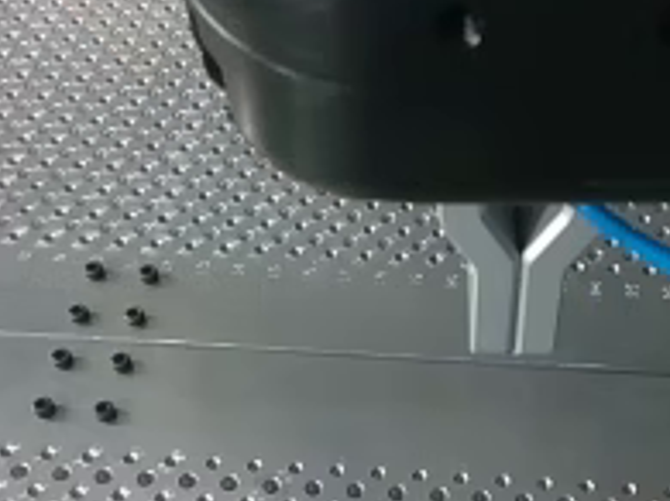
1. camera to the spot at pixel column 70, row 279 distance pls
(in metres) No need to be exact. Format: JSON
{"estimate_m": 0.59}
2. How far is the spot at pixel column 194, row 482 from me, looking through this camera in metres? No need to be exact. Format: JSON
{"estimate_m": 0.50}
3. Report the point-to-point distance between the spot at pixel column 207, row 111 and the spot at pixel column 104, row 138. (in metres) No need to be exact. Format: JSON
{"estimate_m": 0.07}
